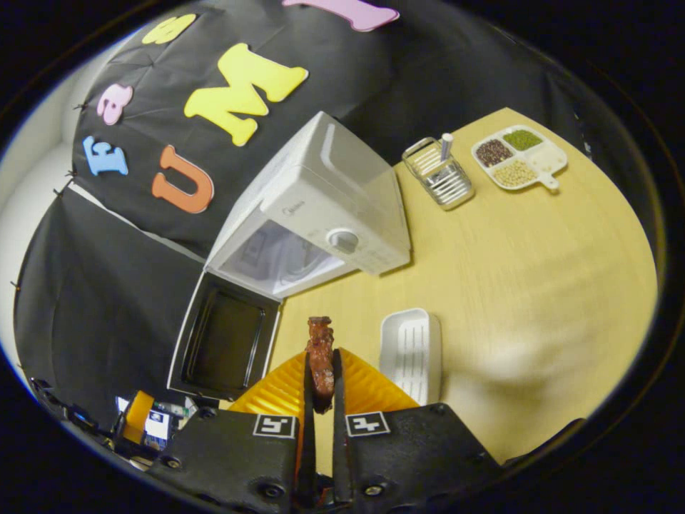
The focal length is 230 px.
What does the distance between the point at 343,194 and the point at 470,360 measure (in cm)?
28.6

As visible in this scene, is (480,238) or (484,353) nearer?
(484,353)

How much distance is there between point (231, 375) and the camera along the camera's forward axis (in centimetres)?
42.0

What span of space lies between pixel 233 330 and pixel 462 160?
68.1cm

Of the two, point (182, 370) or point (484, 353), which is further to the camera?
point (182, 370)

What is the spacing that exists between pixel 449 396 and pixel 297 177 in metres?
0.35

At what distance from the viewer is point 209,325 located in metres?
0.43

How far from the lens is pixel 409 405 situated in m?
0.07

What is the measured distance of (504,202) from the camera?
297 millimetres

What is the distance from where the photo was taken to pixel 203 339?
0.41 metres

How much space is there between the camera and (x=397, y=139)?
59.2 centimetres

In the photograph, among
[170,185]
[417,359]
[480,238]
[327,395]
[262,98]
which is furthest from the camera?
[170,185]

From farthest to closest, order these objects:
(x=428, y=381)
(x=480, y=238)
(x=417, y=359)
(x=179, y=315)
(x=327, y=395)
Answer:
1. (x=179, y=315)
2. (x=480, y=238)
3. (x=417, y=359)
4. (x=428, y=381)
5. (x=327, y=395)

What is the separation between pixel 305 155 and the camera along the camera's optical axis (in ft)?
0.83

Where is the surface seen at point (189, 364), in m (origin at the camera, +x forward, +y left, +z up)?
(0.361, 0.324, -0.267)

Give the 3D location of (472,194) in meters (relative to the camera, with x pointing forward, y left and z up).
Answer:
(0.346, -0.235, 0.125)

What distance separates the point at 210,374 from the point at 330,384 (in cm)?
46.6

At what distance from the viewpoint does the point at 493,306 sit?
24.4 centimetres

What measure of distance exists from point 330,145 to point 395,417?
35.4 centimetres

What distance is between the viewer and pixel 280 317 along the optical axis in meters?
0.58

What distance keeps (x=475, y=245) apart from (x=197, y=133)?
85.9 cm

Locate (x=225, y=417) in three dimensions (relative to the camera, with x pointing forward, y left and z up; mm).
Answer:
(55, 40, -67)

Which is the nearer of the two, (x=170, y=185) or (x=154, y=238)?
(x=170, y=185)
